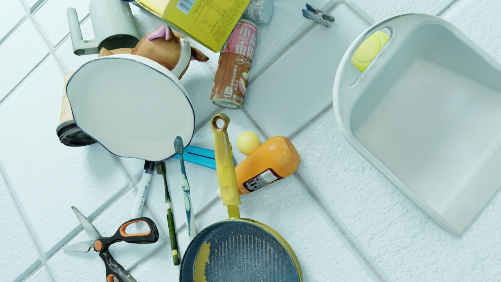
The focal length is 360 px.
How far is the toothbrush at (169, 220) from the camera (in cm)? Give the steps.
Edges: (160, 162), (177, 265)
Real size parallel to the image plane ≈ 18.6 cm
Size in the image = sqrt((177 - 160)^2 + (265 - 162)^2) = 104 px
Depth = focal length * real size / size in the image = 360 * 18.6 / 104 = 64.4 cm
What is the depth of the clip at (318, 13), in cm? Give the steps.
Edges: (302, 9), (330, 23)
Real size parallel to the image plane ≈ 5.4 cm
Size in the image = sqrt((330 - 302)^2 + (23 - 9)^2) = 31 px
Depth = focal length * real size / size in the image = 360 * 5.4 / 31 = 62.7 cm
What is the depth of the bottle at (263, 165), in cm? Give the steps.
Edges: (237, 183), (298, 153)
Real size parallel to the image plane ≈ 11.1 cm
Size in the image = sqrt((298 - 237)^2 + (183 - 153)^2) = 68 px
Depth = focal length * real size / size in the image = 360 * 11.1 / 68 = 58.8 cm
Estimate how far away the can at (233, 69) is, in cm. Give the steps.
Edges: (244, 19), (225, 107)
Real size parallel to the image plane ≈ 15.6 cm
Size in the image = sqrt((244 - 225)^2 + (107 - 19)^2) = 90 px
Depth = focal length * real size / size in the image = 360 * 15.6 / 90 = 62.4 cm
